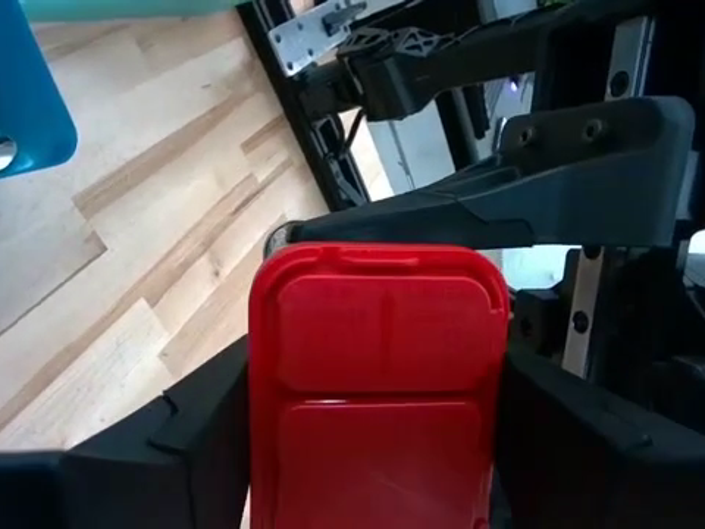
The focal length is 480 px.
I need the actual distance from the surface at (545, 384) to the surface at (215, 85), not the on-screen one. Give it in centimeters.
44.6
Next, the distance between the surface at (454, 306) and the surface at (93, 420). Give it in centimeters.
32.0
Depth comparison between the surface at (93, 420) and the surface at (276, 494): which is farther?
surface at (93, 420)
